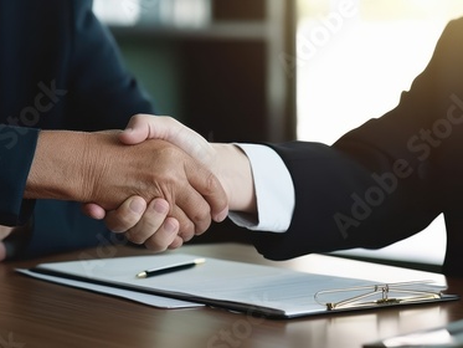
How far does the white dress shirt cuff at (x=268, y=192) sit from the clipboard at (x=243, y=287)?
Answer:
A string stretched from the clipboard at (x=243, y=287) to the white dress shirt cuff at (x=268, y=192) would measure 0.6 ft.
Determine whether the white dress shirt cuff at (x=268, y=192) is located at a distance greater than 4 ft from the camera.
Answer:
yes
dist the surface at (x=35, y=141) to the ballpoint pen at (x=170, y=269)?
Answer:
The ballpoint pen at (x=170, y=269) lies at a distance from the surface at (x=35, y=141) of about 0.6 ft.
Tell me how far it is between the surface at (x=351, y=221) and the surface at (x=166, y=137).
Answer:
Taking depth into account, the surface at (x=351, y=221) and the surface at (x=166, y=137) are 0.7 ft apart.
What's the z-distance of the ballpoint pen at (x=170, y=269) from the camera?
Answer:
From the viewpoint of this photo, the ballpoint pen at (x=170, y=269) is 4.5 ft away.
